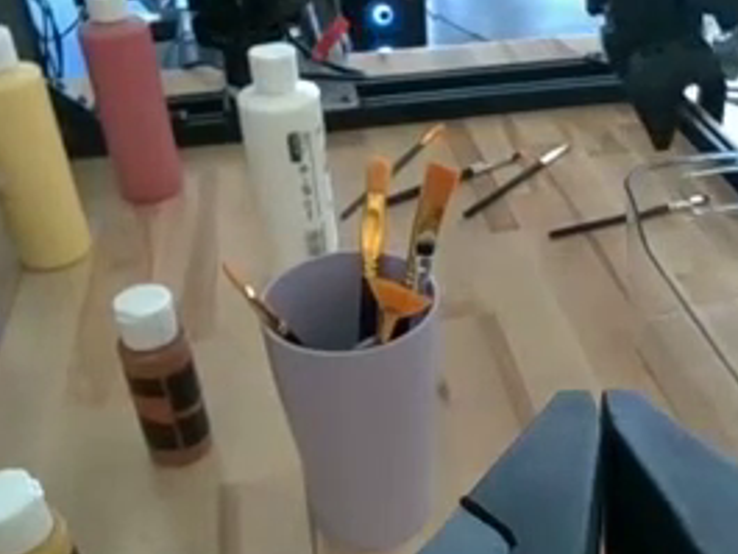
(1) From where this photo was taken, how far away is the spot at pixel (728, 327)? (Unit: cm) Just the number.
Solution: 55.3
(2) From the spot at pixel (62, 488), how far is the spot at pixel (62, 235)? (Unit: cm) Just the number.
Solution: 22.3
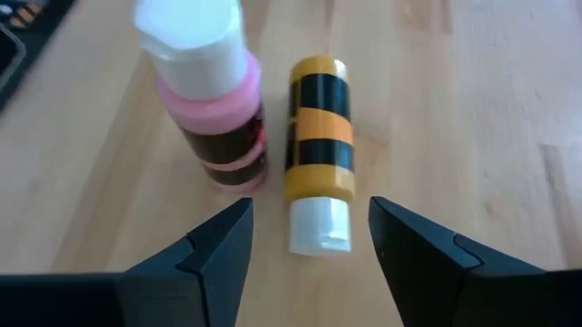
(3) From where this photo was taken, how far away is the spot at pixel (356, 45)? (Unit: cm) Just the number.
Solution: 20.4
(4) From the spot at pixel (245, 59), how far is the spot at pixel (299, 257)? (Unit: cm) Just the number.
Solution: 9.8
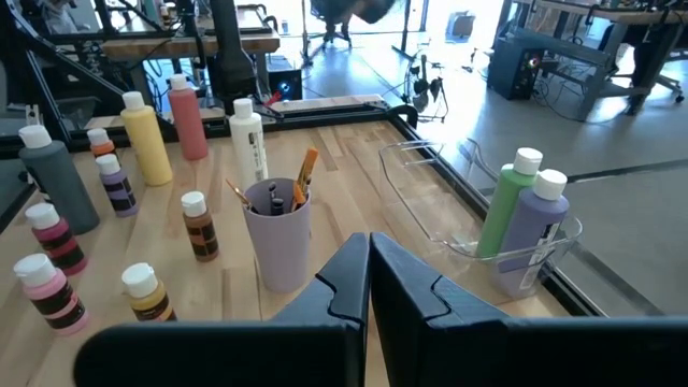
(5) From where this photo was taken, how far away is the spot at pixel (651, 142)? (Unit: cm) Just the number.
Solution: 258.4
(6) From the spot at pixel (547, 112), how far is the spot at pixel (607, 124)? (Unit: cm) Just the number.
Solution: 45.5
